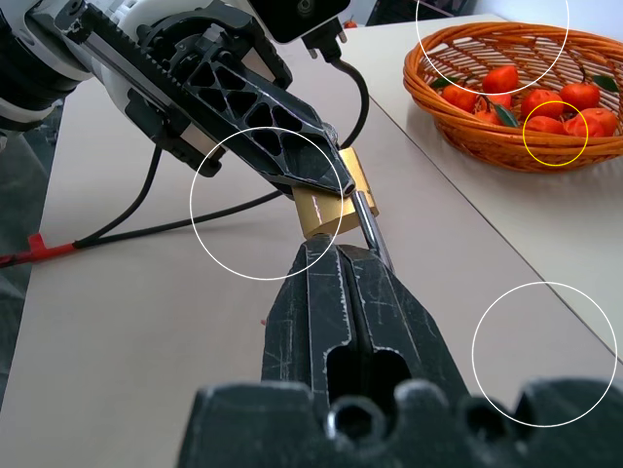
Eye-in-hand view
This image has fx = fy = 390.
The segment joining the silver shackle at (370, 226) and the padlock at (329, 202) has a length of 1.4 centimeters.
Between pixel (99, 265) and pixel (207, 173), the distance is 19.2 centimeters.
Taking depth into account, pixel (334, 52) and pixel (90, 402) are 24.5 centimeters apart.
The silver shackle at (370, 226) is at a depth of 11.0 centimeters.
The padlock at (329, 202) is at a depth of 11.5 centimeters.
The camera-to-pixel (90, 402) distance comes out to 23.2 centimeters.
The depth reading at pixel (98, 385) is 24.0 centimeters.
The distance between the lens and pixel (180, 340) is 26.3 centimeters.
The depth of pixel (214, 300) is 28.6 centimeters.
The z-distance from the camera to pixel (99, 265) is 30.3 centimeters.
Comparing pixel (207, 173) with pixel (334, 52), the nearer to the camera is pixel (207, 173).
